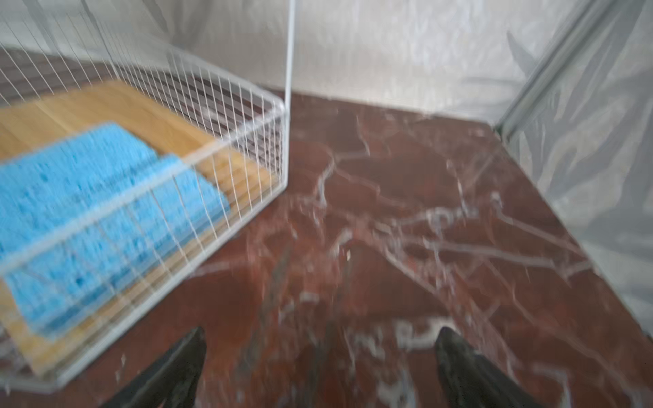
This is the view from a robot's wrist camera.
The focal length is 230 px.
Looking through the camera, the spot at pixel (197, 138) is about 25.6 cm away.
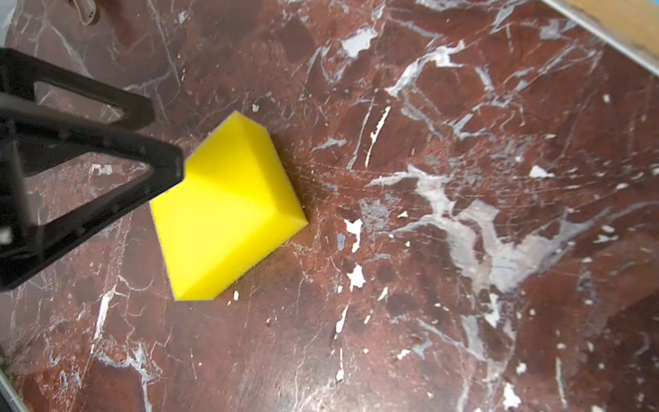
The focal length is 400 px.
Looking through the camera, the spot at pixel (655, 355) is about 14.7 cm away.
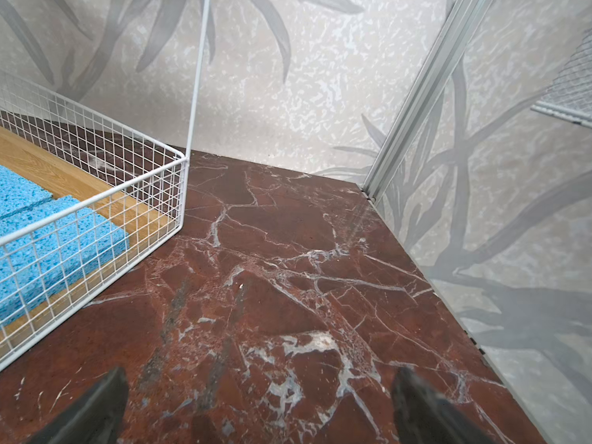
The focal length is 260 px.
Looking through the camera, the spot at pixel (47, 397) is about 13.3 cm away.
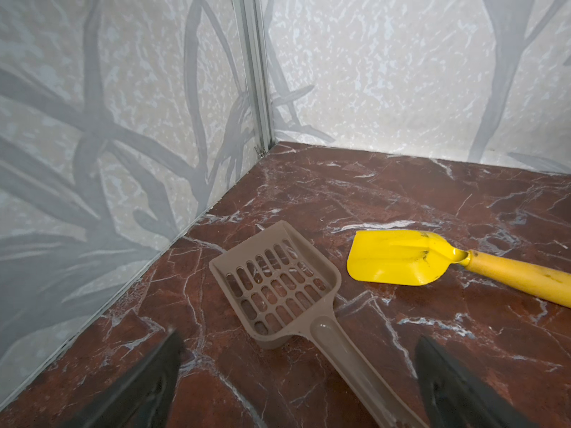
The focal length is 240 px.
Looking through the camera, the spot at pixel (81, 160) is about 25.2 cm away.
